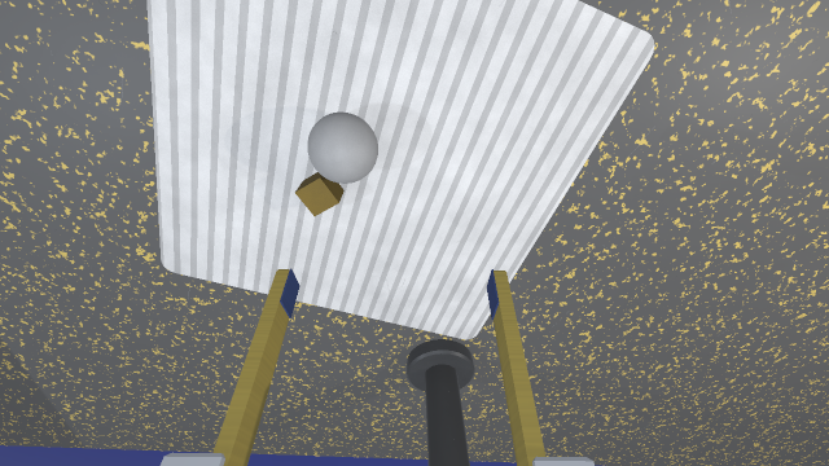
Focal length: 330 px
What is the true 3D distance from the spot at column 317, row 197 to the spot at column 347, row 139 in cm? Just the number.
7
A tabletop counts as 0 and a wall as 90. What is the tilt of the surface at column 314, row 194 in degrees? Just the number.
0
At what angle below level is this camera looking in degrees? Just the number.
59
